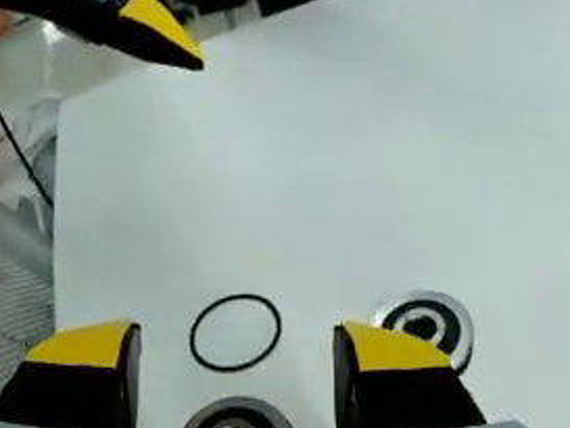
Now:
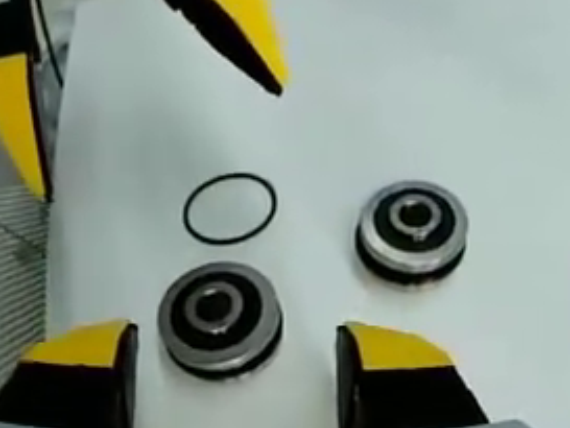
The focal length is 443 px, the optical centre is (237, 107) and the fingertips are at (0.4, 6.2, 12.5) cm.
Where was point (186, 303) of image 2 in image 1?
out of view
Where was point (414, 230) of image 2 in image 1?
[421, 338]
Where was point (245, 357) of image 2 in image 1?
out of view
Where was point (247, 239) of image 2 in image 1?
[255, 364]
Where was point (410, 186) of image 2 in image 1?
[413, 299]
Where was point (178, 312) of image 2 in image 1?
out of view
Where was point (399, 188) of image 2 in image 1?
[403, 302]
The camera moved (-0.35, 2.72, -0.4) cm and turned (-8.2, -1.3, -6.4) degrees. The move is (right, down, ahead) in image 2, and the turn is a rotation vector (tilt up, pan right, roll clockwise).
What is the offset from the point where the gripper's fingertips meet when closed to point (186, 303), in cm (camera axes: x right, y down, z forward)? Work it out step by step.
Match in image 1: out of view, so can't triangulate
Estimated depth ≈ 14.0 cm
Right of the camera ≈ -1.7 cm
Down from the camera ≈ 6.7 cm
Offset = (right, down, depth) - fingertips = (-1.7, 6.7, 14.0) - (0.4, 6.2, 12.5) = (-2.1, 0.5, 1.5) cm
Would the fingertips close on that exact spot? maybe
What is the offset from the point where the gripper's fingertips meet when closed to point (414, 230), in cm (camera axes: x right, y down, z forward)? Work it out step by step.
Match in image 1: (421, 338)
Lens distortion: too large to triangulate
Estimated depth ≈ 14.4 cm
Right of the camera ≈ 6.3 cm
Down from the camera ≈ 4.4 cm
Offset = (right, down, depth) - fingertips = (6.3, 4.4, 14.4) - (0.4, 6.2, 12.5) = (5.9, -1.8, 1.9) cm
Would the fingertips close on that exact spot? no
